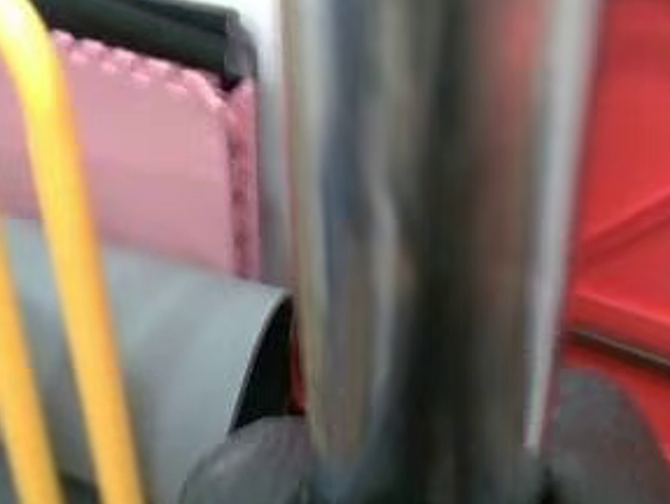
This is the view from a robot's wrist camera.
pixel x=145, y=33 distance to camera = 39 inches
pixel x=622, y=316 range from camera = 30 inches
pixel x=183, y=162 depth (from camera) = 39 inches
pixel x=661, y=456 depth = 3 inches
